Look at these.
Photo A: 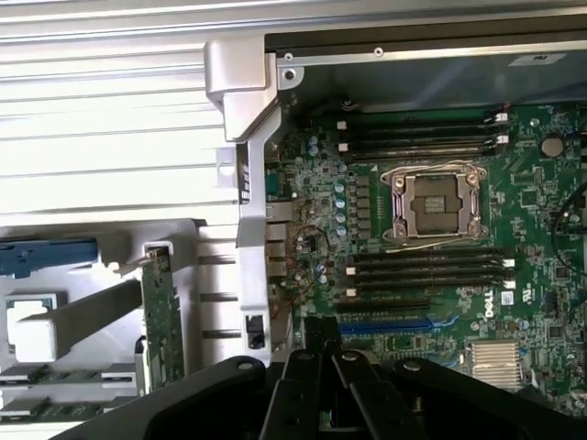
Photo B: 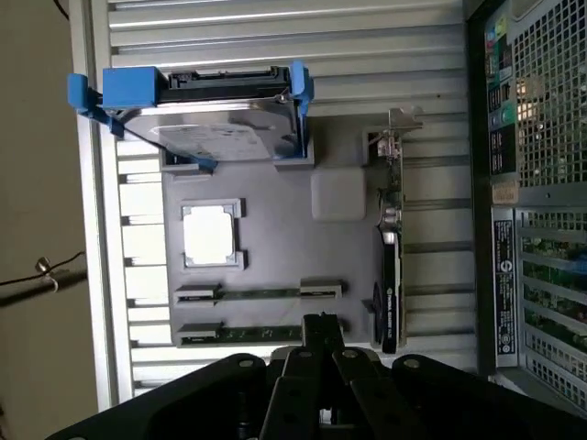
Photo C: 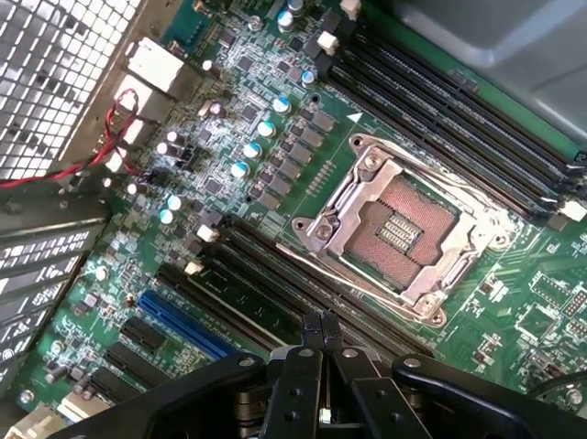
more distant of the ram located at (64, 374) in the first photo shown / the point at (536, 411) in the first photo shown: The ram located at (64, 374) in the first photo shown
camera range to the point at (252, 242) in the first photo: 0.205 m
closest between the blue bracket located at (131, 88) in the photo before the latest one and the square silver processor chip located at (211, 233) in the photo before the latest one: The blue bracket
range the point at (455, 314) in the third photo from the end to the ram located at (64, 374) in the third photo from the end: 0.401 m
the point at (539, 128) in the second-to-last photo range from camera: 0.244 m
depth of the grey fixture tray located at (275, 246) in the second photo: 0.328 m
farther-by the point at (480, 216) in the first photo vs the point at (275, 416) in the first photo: 0.271 m
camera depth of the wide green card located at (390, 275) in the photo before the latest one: 0.254 m
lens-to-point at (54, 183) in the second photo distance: 1.211 m
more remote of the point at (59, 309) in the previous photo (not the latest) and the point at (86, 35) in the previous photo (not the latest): The point at (59, 309) in the previous photo (not the latest)
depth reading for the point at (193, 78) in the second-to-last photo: 0.178 m
